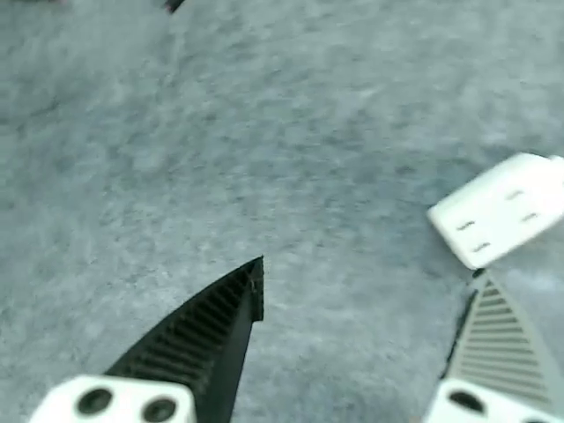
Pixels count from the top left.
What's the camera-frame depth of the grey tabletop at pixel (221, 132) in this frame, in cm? 18.6 centimeters
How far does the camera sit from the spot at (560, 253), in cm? 18.4 centimeters
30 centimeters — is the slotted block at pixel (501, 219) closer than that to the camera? yes
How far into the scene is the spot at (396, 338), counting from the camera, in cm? 20.4 centimeters
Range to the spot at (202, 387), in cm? 8.0 centimeters
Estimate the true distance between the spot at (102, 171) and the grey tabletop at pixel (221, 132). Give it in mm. 64 millimeters
